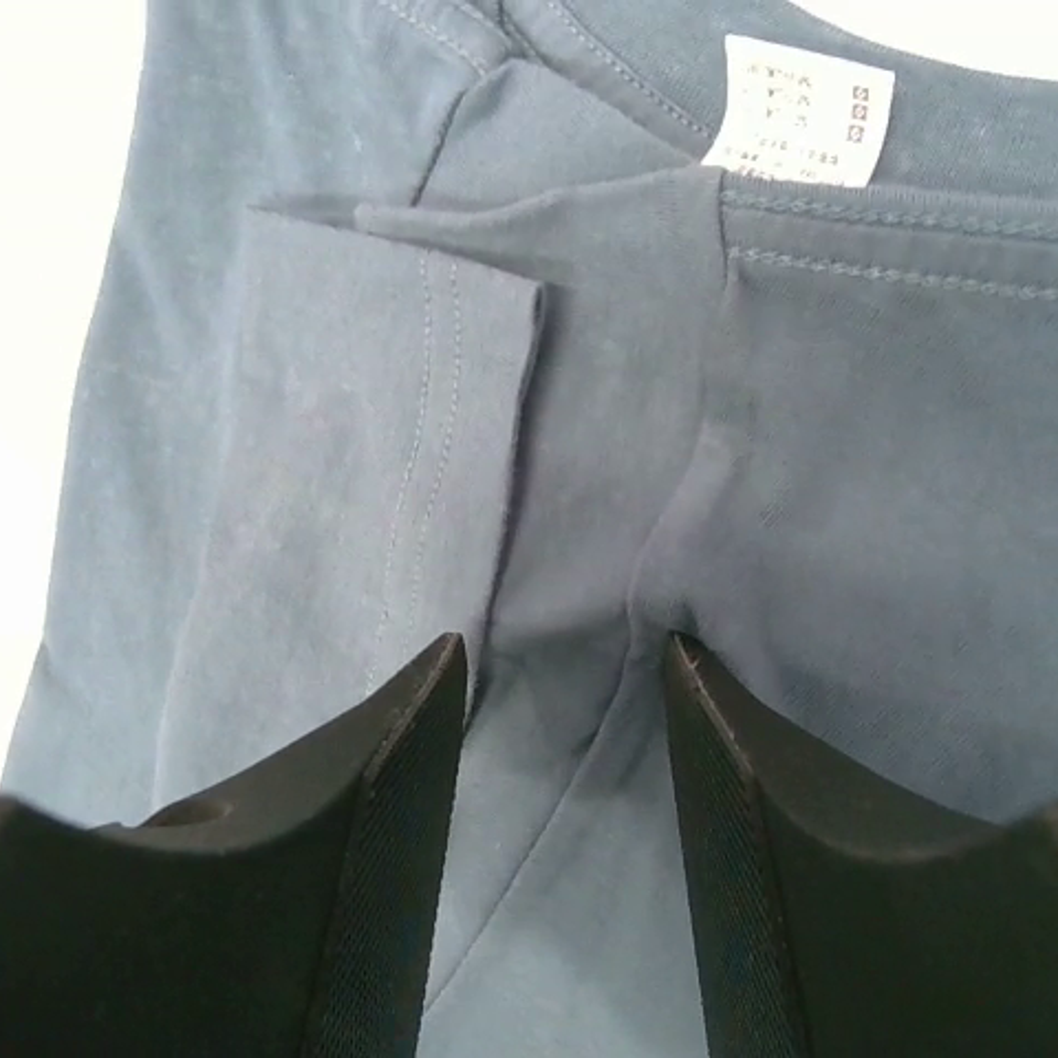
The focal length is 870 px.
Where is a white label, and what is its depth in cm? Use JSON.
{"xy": [801, 106], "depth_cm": 12.8}
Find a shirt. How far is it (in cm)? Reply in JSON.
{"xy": [924, 486], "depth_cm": 13.2}
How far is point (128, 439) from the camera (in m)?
0.205
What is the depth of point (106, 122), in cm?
20.5
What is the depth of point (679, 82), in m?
0.138
